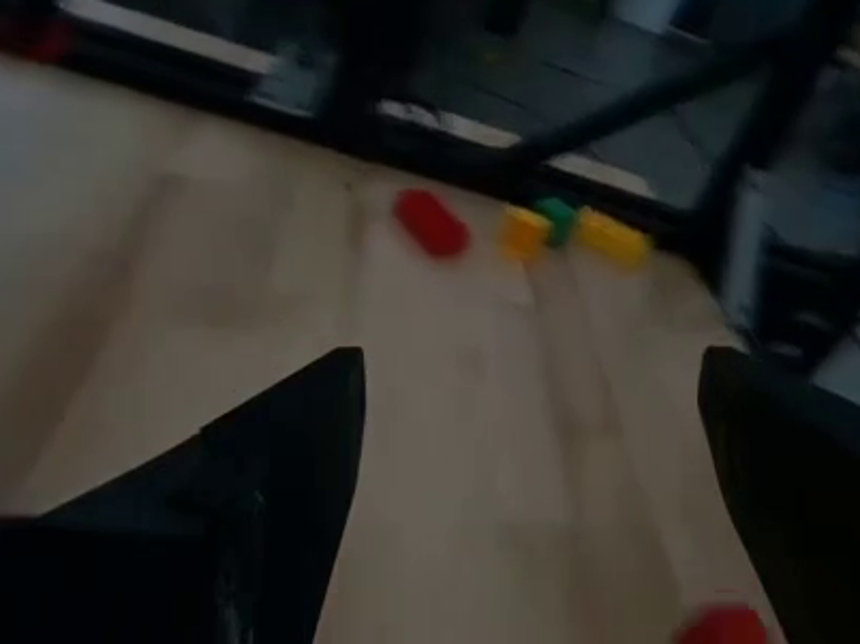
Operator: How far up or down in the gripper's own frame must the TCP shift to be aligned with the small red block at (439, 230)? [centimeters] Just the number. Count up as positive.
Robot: -10.0
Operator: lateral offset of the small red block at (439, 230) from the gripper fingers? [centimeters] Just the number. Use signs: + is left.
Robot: 4.2
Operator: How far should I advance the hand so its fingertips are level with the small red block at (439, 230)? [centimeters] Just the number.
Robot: 41.0
